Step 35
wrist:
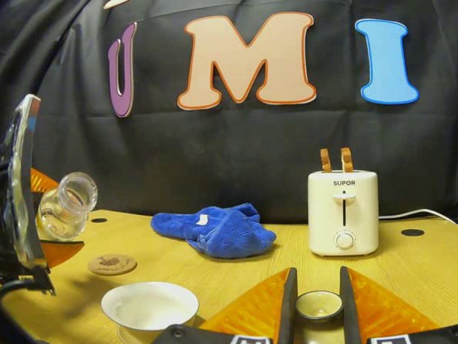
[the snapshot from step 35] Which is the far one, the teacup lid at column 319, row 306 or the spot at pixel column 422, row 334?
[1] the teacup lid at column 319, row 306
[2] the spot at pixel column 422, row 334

1

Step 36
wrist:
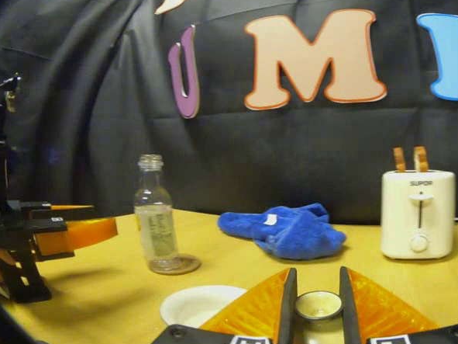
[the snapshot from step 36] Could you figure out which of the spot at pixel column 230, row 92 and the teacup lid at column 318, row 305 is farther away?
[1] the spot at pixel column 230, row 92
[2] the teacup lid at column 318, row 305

1

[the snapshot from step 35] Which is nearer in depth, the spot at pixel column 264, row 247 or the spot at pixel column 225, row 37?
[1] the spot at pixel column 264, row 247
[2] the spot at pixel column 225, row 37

1

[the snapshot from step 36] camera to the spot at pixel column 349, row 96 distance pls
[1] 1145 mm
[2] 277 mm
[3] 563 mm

3

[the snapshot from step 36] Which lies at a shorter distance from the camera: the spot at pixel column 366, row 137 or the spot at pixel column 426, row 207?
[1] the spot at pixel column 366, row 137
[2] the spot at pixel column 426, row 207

2

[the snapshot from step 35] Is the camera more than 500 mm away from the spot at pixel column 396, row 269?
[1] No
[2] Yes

1

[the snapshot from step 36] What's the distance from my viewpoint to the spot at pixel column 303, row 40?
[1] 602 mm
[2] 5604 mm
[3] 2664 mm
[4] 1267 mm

1

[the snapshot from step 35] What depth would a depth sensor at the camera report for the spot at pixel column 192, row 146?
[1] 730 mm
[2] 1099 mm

1

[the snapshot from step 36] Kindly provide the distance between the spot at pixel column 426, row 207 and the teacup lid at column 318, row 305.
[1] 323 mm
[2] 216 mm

1

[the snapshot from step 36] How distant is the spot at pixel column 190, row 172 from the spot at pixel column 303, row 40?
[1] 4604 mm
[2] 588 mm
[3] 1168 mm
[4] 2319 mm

2

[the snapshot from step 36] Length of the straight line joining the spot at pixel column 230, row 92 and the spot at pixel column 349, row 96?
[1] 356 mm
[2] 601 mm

1

